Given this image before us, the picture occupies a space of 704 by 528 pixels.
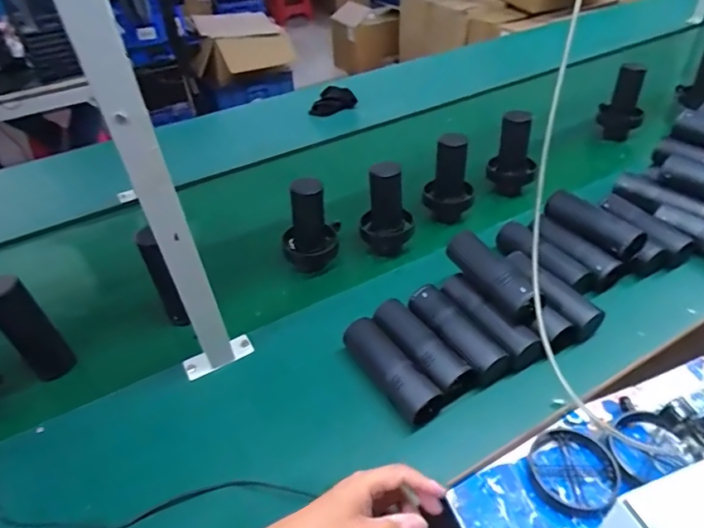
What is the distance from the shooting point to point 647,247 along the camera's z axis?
799mm

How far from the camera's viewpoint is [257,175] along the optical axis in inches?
46.29

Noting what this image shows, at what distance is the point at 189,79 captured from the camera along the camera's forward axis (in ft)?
7.430

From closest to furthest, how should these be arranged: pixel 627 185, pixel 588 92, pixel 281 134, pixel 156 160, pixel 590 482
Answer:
pixel 156 160, pixel 590 482, pixel 627 185, pixel 281 134, pixel 588 92

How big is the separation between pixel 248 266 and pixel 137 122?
0.454m

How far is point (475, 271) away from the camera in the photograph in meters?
0.731

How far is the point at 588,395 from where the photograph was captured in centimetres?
66.6

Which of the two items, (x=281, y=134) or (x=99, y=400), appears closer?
(x=99, y=400)

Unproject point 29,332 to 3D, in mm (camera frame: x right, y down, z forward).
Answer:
(-489, 104, 741)

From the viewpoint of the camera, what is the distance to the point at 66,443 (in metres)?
0.674

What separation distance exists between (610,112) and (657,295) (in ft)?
1.861

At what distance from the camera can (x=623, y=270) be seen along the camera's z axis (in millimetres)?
806

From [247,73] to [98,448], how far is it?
7.311 ft

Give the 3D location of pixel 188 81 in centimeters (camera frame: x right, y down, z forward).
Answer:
(-76.7, -85.6, 229.1)

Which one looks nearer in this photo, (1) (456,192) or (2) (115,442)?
(2) (115,442)

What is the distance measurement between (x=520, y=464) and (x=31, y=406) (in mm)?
665

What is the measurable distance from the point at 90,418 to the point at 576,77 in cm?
180.2

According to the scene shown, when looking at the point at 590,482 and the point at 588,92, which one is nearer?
the point at 590,482

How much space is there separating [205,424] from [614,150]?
3.719ft

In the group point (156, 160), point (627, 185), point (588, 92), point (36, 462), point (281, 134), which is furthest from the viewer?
point (588, 92)

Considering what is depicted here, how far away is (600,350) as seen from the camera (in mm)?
713

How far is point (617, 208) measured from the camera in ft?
2.872

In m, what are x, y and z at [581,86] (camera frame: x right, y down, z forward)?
(0.825, -0.638, 1.755)
